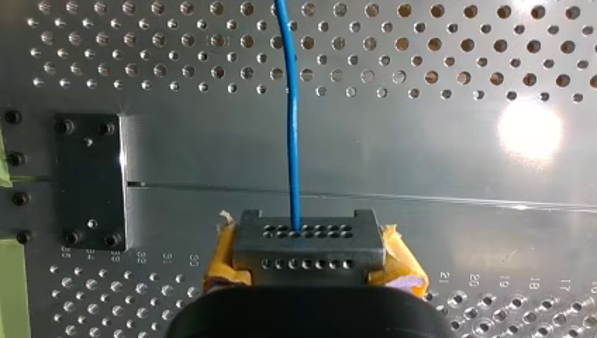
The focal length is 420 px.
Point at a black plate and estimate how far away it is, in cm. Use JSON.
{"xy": [88, 180], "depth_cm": 30.6}
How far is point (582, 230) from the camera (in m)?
0.280
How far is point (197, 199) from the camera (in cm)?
30.4
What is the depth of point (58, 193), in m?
0.314
